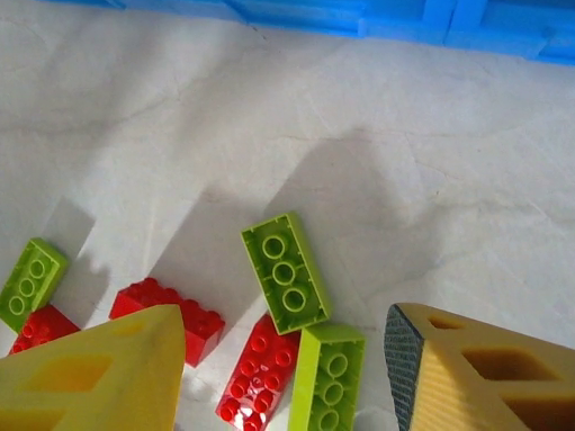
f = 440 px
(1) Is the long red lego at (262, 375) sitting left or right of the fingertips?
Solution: left
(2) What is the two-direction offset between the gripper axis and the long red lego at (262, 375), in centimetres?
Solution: 1.1 to the left and 15.1 down
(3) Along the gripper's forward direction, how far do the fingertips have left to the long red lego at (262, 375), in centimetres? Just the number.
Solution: 10.7
